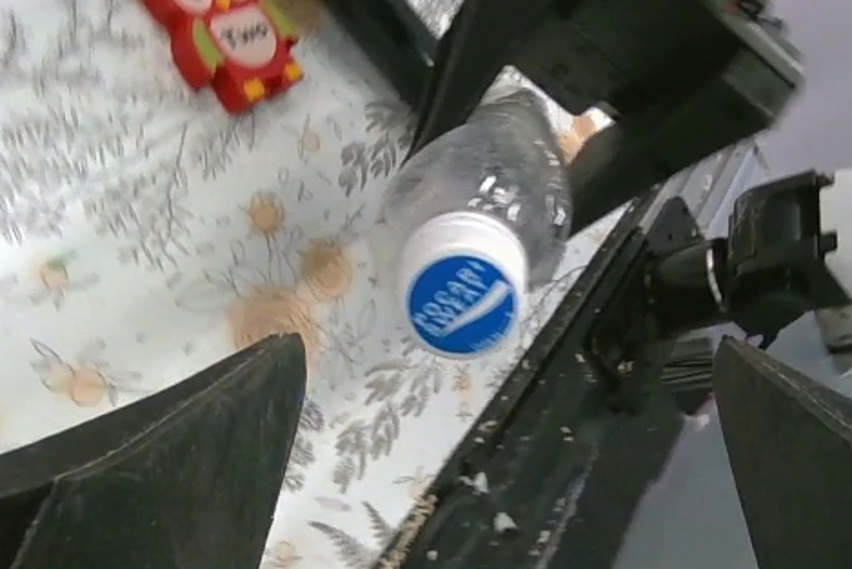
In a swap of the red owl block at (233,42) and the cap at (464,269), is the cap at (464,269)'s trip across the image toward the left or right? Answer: left
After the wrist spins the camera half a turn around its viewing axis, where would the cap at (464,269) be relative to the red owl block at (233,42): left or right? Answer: left
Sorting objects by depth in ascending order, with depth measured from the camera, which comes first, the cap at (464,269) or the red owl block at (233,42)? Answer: the cap
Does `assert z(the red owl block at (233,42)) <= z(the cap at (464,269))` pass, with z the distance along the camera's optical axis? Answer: no
